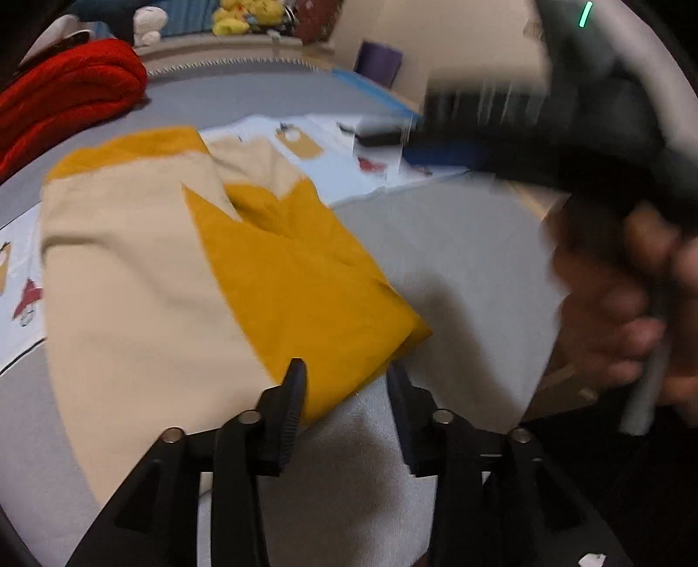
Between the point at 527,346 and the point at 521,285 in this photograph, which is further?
the point at 521,285

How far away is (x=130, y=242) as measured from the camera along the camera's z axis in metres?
0.156

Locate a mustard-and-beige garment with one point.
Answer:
(183, 271)

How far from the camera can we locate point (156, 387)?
0.126 meters

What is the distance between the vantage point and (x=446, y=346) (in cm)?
28.8

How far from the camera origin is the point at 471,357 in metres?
0.289

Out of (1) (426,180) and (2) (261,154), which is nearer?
(2) (261,154)

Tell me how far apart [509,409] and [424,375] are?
5.19 inches

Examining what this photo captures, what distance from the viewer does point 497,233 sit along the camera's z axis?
1.524 ft

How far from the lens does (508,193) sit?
608mm

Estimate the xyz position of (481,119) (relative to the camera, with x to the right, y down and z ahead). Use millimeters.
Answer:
(62, -82, 92)

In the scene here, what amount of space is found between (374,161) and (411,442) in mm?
500

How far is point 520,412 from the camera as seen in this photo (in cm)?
26.5

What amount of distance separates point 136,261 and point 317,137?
17.23 inches

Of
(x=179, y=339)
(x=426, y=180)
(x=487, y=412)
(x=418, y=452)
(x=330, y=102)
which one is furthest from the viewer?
(x=330, y=102)

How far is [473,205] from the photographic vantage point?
1.613 ft

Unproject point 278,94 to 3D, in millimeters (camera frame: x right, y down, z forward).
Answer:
(-188, -552, 567)

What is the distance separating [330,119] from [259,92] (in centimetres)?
24.9
